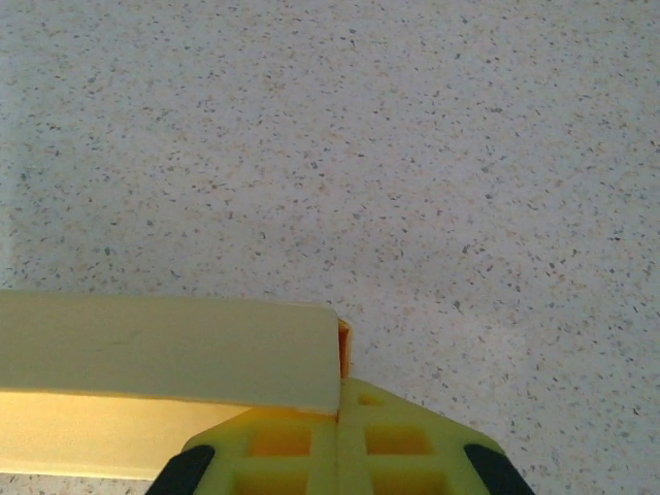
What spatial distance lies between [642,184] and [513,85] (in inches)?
3.86

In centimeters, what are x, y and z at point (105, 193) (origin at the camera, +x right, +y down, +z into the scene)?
(-12.9, -3.3, 22.9)

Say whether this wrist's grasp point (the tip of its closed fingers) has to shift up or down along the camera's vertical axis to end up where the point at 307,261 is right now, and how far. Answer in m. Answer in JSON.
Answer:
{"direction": "up", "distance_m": 0.029}

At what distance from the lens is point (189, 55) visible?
0.261 m

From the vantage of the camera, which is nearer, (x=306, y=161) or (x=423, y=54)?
(x=306, y=161)

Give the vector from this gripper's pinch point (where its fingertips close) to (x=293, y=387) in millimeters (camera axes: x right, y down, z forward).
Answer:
(-9, -9, -16)

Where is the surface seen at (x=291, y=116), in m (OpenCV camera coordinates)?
(-0.025, -0.083, 0.248)

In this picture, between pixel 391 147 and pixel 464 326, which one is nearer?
pixel 464 326

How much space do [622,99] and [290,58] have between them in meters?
0.216

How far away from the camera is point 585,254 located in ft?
0.730

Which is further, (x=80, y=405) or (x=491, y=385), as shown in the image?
(x=491, y=385)

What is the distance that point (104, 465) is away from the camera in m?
0.094

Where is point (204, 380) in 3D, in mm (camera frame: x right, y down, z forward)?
(-24, 24, 76)

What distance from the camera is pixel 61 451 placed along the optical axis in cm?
9.4

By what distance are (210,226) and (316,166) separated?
6.9 centimetres

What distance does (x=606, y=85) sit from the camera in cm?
26.0

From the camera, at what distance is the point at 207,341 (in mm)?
86

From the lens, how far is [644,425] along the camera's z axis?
19.5 centimetres

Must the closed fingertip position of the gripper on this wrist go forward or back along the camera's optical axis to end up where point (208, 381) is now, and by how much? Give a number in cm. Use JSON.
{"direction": "back", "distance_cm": 1.8}

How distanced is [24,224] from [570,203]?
310 mm

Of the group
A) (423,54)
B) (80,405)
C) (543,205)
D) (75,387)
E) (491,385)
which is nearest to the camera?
(75,387)

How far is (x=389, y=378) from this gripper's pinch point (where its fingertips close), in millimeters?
114

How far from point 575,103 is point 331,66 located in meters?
0.158

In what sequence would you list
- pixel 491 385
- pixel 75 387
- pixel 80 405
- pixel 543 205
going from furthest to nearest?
1. pixel 543 205
2. pixel 491 385
3. pixel 80 405
4. pixel 75 387

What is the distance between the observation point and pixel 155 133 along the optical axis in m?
0.242

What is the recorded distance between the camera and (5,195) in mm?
228

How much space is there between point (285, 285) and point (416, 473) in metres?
0.160
